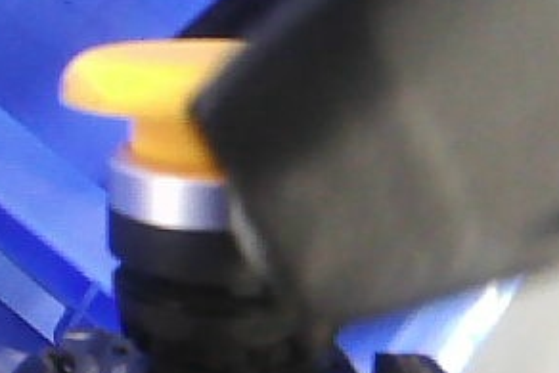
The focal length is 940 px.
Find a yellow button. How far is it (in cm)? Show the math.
Pixel: (140, 81)
Opposite edges: (134, 159), (155, 40)
Size in the image = sqrt((155 - 134)**2 + (159 - 40)**2) = 121 px
True size ~ 1.4 cm
Distance from the camera = focal length * true size / size in the image = 940 * 1.4 / 121 = 10.9 cm
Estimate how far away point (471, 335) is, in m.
0.195
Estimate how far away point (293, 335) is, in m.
0.104
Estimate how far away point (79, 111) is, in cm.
36.1
